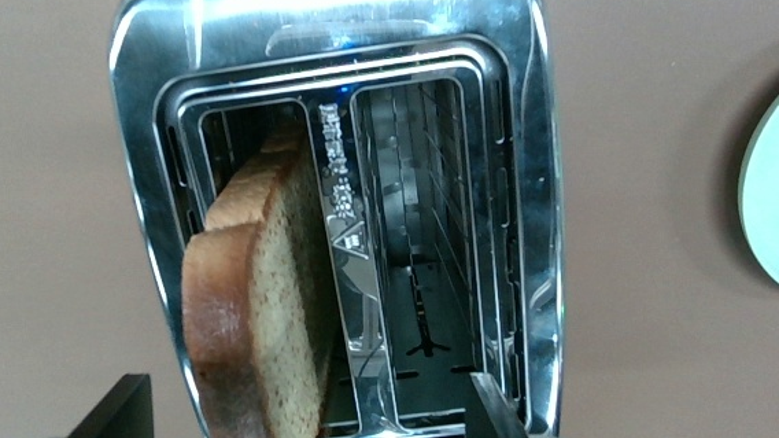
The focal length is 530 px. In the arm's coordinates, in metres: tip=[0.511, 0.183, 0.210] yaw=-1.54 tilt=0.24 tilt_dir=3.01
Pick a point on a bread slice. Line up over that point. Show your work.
Bread slice: pixel (262, 337)
Going straight down, the gripper lands at: (325, 280)
Gap right in the image ≈ -0.013 m
Gap up in the image ≈ 0.017 m, ignoring height (the point only appears below the landing spot because of the viewpoint)
Image right, in the arm's axes = (cos(yaw), sin(yaw)) = (cos(-1.54), sin(-1.54)) = (0.031, -1.000)
Image up, in the arm's axes = (-sin(yaw), cos(yaw)) = (1.000, 0.031)
Move = gap right · image right + gap up · image up = -0.013 · (0.031, -1.000) + 0.017 · (1.000, 0.031) = (0.017, 0.014) m
Target = tip + move = (0.511, 0.183) + (0.017, 0.014) = (0.528, 0.197) m
Distance to move = √(0.017² + 0.014²) = 0.022 m
Lined up to begin with (within 0.02 m)? 0.022 ≥ 0.02, so no
